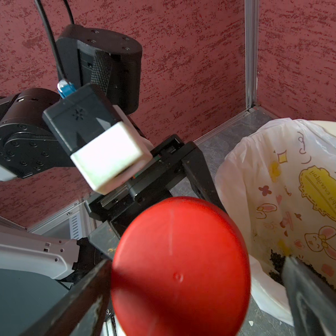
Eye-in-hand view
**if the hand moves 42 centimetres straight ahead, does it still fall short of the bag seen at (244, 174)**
no

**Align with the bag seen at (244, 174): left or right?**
right

